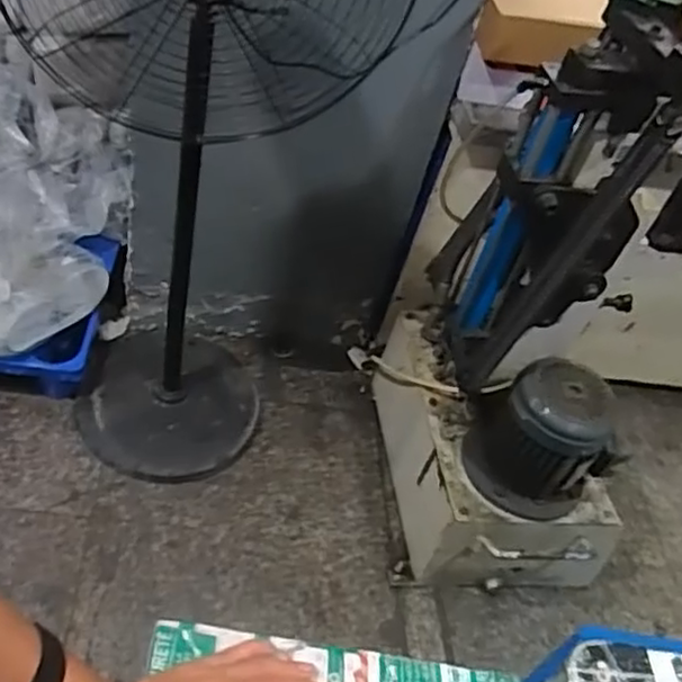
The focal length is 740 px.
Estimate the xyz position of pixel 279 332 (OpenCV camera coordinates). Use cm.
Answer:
(-16.1, -2.3, 183.7)

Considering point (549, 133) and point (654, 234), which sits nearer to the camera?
point (549, 133)

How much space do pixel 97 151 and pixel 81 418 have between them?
0.734 metres

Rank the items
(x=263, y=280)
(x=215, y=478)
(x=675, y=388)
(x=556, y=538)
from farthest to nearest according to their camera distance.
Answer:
(x=675, y=388)
(x=263, y=280)
(x=215, y=478)
(x=556, y=538)

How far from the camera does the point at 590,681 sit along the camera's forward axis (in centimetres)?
61.3

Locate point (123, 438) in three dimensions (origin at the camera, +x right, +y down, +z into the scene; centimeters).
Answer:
(-47.4, 20.9, 155.4)

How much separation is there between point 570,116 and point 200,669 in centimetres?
84.5

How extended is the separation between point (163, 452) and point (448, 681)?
1014mm

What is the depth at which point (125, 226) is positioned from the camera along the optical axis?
1735mm

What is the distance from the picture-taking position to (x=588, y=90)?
1.003m

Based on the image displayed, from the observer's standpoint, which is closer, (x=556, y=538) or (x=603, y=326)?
(x=556, y=538)

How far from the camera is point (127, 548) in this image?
1418 mm

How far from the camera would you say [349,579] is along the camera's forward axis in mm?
1461

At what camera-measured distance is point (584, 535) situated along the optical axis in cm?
139.2

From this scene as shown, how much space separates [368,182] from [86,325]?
2.282ft

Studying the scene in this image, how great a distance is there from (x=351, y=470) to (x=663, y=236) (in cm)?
79.5

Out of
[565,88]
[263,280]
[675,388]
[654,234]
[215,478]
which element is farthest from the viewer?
[675,388]

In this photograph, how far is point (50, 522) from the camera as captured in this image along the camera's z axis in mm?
1410

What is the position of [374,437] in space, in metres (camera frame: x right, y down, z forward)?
(0.068, 0.220, 1.744)

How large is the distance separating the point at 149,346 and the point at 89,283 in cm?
21.4

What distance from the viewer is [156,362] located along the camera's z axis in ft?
5.533

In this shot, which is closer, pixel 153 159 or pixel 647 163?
pixel 647 163

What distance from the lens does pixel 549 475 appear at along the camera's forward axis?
132.3 centimetres
